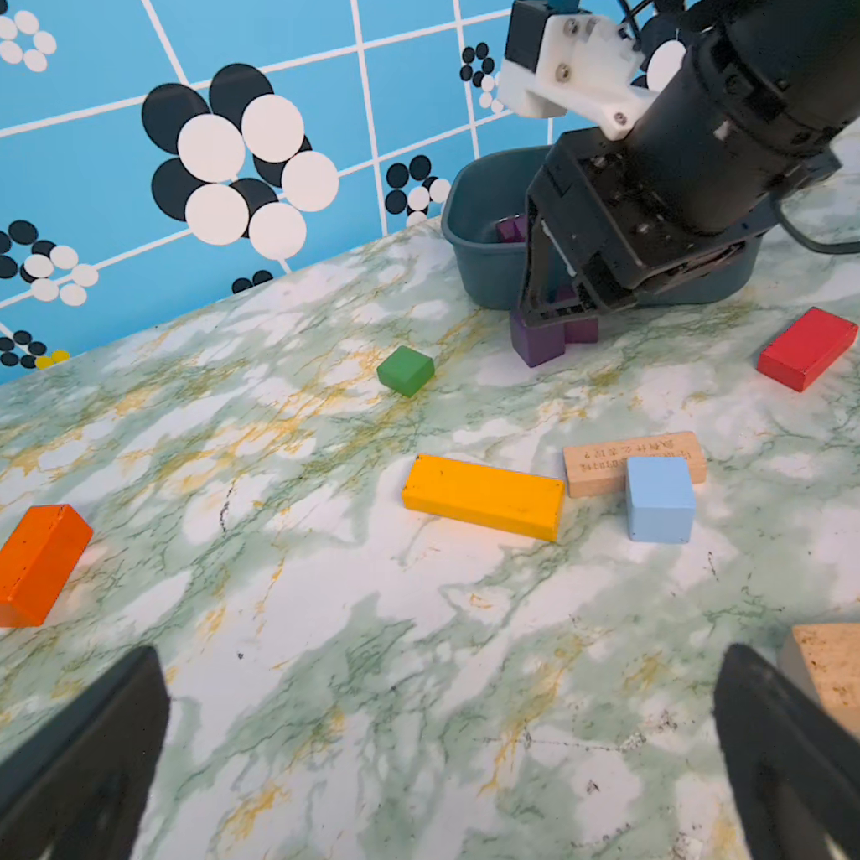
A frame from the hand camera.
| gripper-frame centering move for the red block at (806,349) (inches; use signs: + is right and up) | [+9.4, -2.7] |
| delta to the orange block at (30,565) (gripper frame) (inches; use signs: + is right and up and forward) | [-9.0, -6.3, +6.9] |
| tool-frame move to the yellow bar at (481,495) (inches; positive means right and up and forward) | [+1.2, -4.9, +7.5] |
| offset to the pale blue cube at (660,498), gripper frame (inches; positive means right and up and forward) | [+4.6, -4.0, +6.4] |
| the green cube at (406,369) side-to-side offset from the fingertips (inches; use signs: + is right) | -0.6 |
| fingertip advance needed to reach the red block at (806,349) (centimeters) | 25.6 |
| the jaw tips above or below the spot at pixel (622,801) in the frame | above |
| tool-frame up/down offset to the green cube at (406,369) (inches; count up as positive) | -4.2 |
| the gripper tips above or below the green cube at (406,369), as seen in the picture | below |
